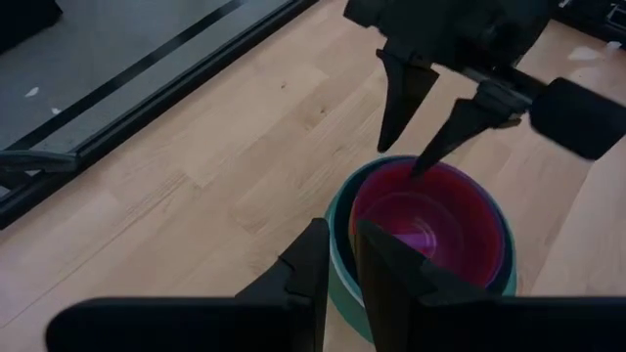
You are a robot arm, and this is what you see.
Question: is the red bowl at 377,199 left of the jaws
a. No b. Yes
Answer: a. No

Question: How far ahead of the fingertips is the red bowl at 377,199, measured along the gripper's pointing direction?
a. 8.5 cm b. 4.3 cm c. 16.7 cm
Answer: c. 16.7 cm

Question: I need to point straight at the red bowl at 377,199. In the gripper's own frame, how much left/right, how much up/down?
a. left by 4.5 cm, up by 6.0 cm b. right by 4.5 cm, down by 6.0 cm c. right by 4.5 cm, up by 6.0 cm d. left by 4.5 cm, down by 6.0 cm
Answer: b. right by 4.5 cm, down by 6.0 cm

